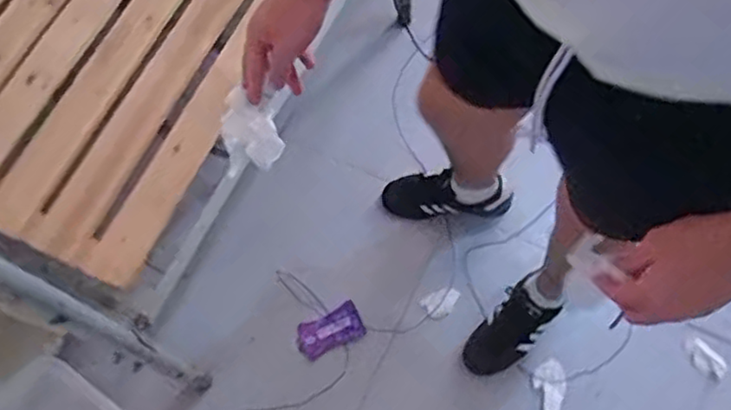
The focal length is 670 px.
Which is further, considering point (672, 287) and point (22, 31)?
point (22, 31)

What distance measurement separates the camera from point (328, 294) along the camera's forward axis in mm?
1445

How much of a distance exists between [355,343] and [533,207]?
49.0 cm

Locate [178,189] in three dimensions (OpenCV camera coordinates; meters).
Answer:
(-0.305, -0.025, 1.104)

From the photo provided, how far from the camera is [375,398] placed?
1364 millimetres

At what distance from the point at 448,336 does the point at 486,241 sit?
22.8 centimetres

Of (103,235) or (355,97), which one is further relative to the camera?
(355,97)

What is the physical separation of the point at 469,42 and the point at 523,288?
2.197ft

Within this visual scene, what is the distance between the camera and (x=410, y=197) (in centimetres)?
151.0

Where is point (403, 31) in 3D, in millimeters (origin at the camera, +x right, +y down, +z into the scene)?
(95, -437, 1700)

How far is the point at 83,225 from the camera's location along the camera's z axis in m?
1.08

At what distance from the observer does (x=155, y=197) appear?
3.595ft

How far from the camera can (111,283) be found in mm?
1047

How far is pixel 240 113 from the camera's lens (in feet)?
2.44

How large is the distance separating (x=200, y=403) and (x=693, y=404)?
992 mm

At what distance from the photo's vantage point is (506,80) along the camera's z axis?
0.85 m

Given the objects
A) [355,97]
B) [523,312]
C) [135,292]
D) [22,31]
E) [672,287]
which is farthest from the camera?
[355,97]

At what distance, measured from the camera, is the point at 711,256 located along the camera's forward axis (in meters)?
0.56

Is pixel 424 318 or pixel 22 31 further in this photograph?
pixel 424 318

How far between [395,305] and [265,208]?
0.38m

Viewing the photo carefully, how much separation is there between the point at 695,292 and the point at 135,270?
806 millimetres

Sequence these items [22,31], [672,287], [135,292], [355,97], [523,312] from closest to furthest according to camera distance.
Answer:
[672,287]
[135,292]
[22,31]
[523,312]
[355,97]

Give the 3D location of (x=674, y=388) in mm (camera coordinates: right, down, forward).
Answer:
(623, 371, 1361)
